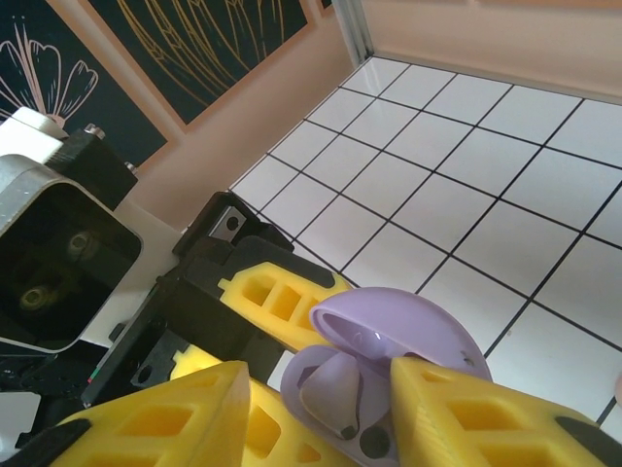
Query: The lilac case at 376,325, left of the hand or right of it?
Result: right
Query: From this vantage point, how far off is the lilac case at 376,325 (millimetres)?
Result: 88
